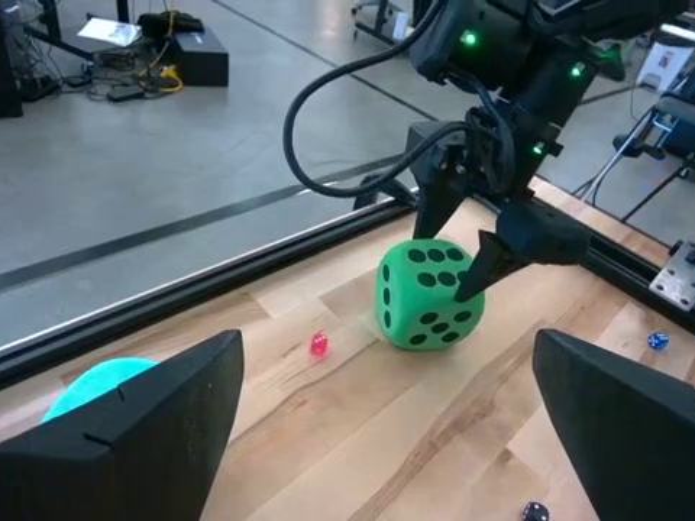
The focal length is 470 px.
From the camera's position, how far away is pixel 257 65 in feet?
11.19

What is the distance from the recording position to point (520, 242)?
1.043 ft

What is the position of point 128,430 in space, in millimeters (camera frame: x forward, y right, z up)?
(61, -29, -22)

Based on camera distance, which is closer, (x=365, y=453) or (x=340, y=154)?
(x=365, y=453)

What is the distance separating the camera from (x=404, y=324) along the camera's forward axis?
0.41 m

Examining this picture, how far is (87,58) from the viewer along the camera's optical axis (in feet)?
9.20

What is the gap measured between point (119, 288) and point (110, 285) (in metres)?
0.03

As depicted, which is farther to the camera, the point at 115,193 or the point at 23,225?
the point at 115,193

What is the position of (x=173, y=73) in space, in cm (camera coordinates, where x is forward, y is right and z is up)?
(290.4, -107.8, 115.9)

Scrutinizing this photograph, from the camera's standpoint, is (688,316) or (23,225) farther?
(23,225)

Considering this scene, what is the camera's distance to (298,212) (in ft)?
6.86

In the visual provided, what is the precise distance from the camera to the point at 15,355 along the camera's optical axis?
13.78 inches

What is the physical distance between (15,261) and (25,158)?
696 mm

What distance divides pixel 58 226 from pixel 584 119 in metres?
3.76

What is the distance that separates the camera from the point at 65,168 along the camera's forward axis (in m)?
2.02

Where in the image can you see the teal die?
(102,390)

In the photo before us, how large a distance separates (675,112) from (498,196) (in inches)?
26.29

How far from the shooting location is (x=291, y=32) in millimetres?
4189
